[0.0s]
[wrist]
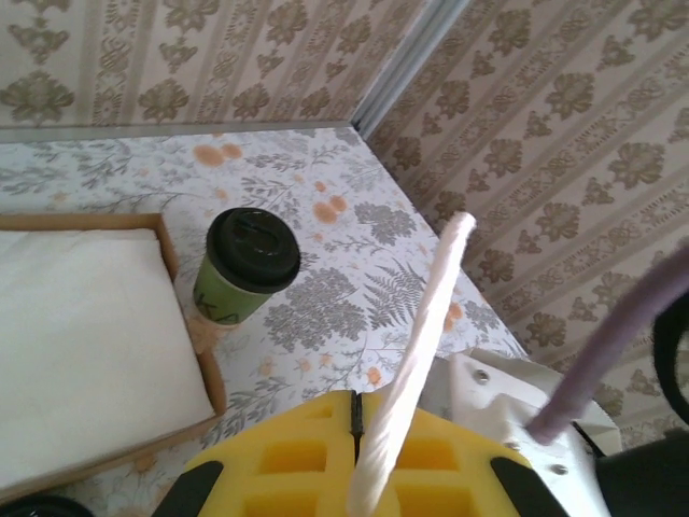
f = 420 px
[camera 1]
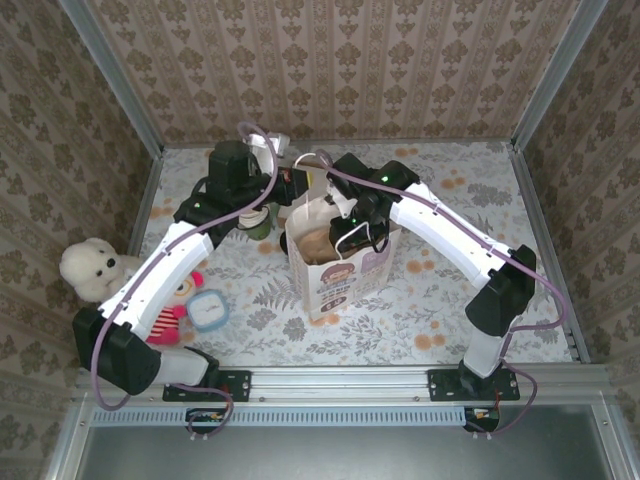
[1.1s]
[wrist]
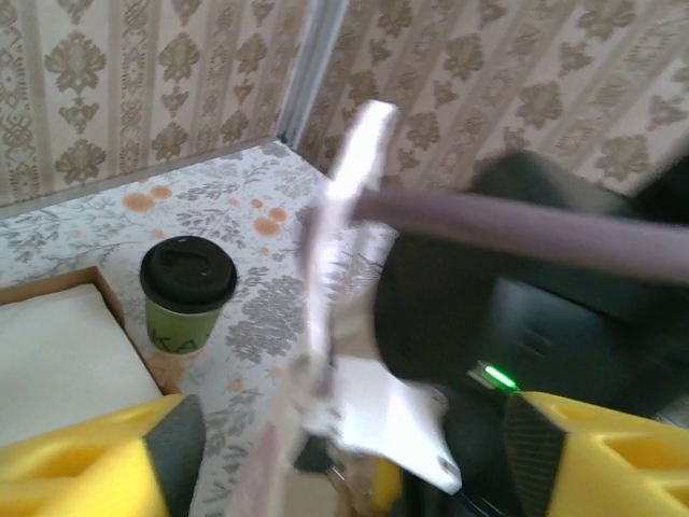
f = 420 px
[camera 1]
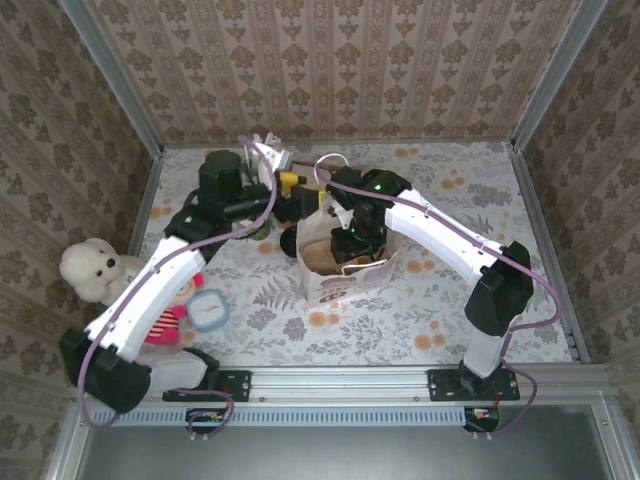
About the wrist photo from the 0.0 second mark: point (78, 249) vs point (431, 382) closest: Point (431, 382).
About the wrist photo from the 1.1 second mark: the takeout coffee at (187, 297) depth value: 367 mm.
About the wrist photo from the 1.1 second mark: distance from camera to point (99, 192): 570 mm.
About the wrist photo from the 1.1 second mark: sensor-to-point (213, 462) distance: 390 mm.
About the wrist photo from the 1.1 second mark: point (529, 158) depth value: 108 mm.
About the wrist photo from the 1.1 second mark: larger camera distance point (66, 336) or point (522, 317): Point (66, 336).
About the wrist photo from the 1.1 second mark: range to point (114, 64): 516 mm.
